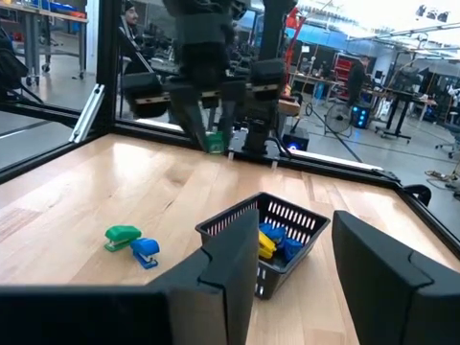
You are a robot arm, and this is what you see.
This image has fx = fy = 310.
the black slatted basket at (281, 214) fingertip range (cm): 34.7
